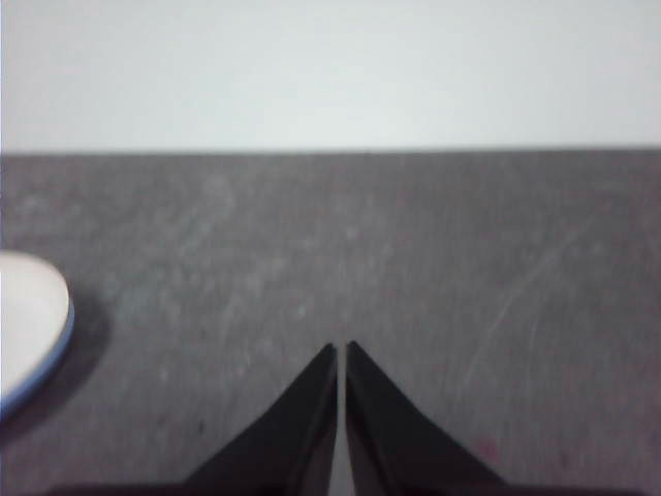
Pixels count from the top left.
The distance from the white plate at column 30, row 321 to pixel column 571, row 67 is 66.8 cm.
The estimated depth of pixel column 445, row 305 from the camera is 36.0 cm.
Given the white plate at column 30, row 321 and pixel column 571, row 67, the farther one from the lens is pixel column 571, row 67.
